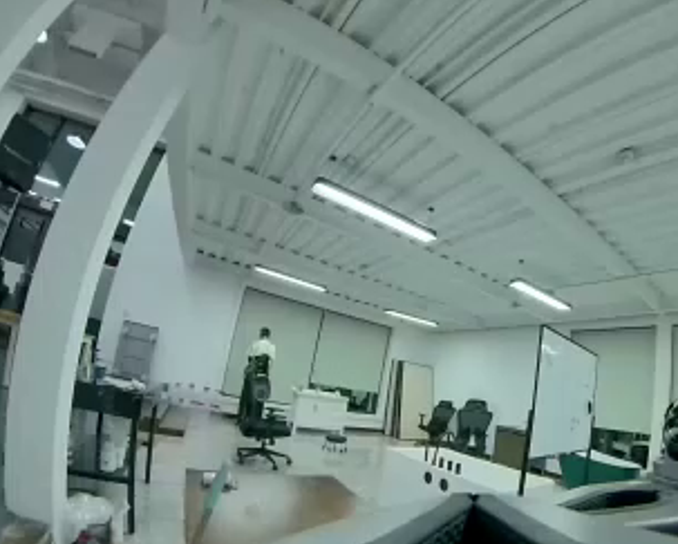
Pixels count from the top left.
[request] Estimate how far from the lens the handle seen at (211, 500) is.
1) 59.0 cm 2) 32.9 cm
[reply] 1
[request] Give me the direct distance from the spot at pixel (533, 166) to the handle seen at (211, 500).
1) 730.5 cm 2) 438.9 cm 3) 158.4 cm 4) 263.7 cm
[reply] 4
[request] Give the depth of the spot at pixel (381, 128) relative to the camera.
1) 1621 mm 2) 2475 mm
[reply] 2
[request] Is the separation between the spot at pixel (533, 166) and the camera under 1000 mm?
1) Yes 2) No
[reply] 2
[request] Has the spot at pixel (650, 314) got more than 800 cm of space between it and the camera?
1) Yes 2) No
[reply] 2
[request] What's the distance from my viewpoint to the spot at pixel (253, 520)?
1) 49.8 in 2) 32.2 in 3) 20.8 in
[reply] 2
